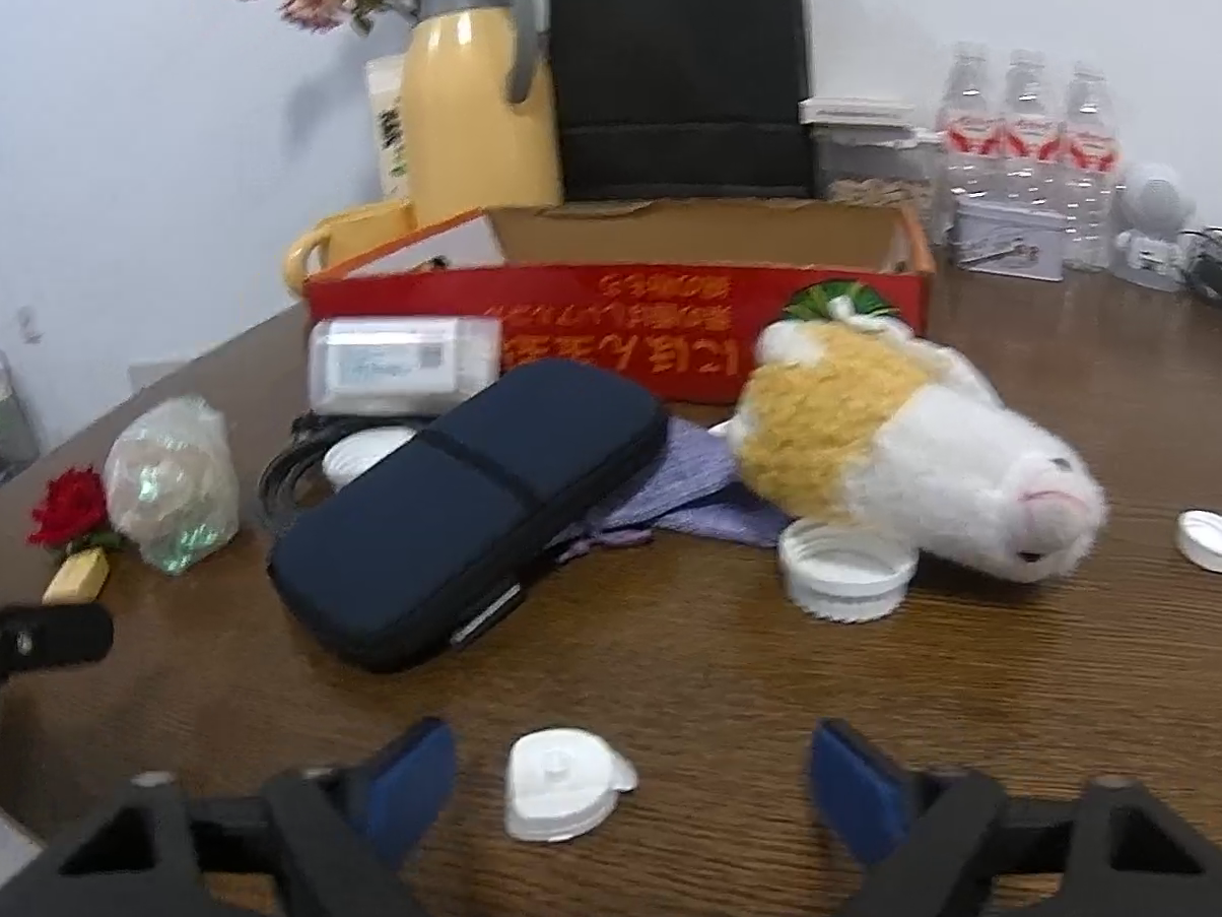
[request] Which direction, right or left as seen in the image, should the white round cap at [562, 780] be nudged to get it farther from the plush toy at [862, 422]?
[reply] left
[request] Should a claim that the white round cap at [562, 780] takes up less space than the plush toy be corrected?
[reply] no
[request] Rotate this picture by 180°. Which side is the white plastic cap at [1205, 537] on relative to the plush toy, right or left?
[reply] left
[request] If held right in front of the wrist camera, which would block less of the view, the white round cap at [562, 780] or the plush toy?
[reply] the white round cap
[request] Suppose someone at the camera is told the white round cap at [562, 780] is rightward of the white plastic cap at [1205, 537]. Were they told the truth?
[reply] no
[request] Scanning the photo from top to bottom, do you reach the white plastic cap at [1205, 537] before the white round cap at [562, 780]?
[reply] yes
